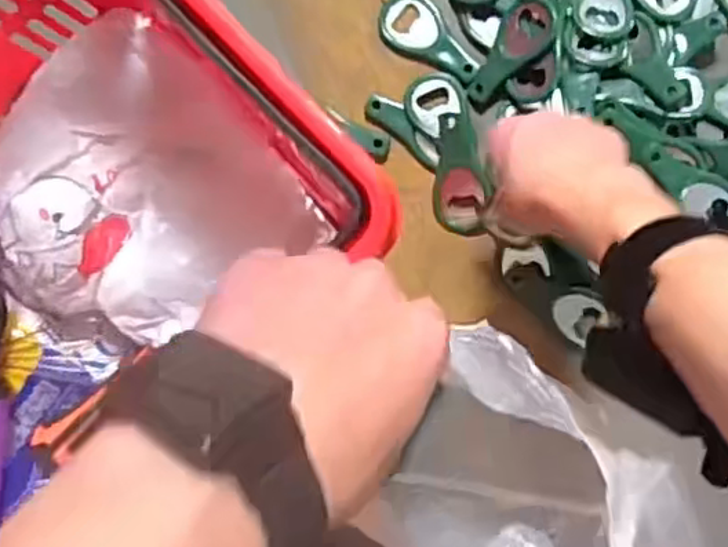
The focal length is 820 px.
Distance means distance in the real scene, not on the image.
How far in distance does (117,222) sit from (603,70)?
0.372 m

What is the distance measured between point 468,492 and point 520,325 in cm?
13.4

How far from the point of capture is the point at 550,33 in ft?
1.979

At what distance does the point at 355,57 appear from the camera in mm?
656

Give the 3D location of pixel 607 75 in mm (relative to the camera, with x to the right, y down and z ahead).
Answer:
(185, -151, 596)

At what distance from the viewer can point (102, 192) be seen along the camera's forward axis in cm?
61.1

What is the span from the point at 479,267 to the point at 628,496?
312mm

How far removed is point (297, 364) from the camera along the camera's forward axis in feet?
0.812

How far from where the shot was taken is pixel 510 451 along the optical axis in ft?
2.110

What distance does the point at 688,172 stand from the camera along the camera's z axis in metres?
0.572

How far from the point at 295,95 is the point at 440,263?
10.39 inches

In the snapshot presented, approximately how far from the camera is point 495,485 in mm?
641

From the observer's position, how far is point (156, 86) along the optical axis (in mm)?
603

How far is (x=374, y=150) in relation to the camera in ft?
2.126

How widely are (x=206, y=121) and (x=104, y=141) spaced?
71 millimetres

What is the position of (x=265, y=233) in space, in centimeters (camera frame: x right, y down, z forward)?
(-7.0, -3.1, 62.3)

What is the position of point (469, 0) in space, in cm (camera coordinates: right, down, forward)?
(8.4, -21.9, 63.7)
